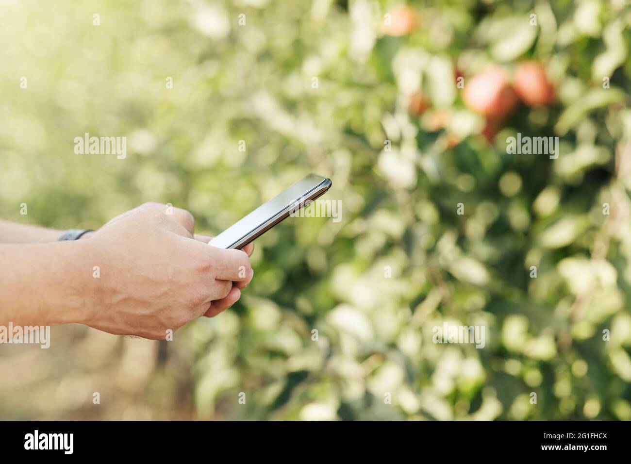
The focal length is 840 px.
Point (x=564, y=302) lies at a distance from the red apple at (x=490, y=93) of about 30 centimetres.
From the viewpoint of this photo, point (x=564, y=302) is 115 centimetres away.
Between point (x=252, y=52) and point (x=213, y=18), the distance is 7 centimetres.
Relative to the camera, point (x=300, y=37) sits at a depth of 124 centimetres.
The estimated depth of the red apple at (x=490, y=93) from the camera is 114 centimetres.
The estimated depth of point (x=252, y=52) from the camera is 121 centimetres.
